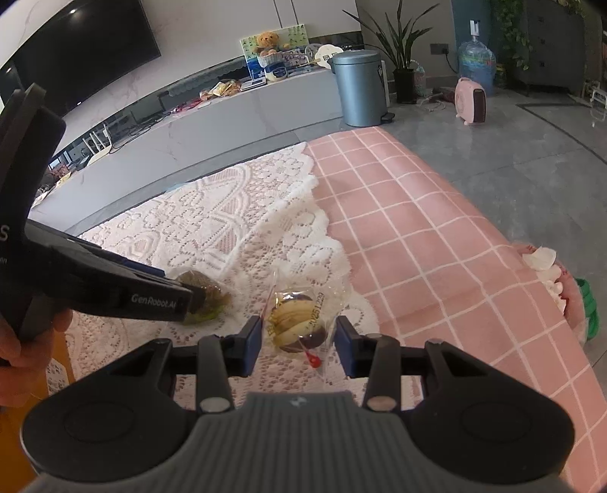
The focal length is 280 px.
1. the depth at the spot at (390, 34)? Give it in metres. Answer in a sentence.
The camera is separated from the spot at (390, 34) by 1.294 m.
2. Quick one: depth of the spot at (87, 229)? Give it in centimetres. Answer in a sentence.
In this image, the depth of the spot at (87, 229) is roughly 138.6 cm.
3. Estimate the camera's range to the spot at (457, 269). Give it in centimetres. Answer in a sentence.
The camera is separated from the spot at (457, 269) by 20.9 cm.
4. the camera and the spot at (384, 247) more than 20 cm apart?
yes
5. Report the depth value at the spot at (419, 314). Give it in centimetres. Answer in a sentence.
The spot at (419, 314) is at a depth of 19.3 cm.
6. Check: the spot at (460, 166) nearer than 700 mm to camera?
no
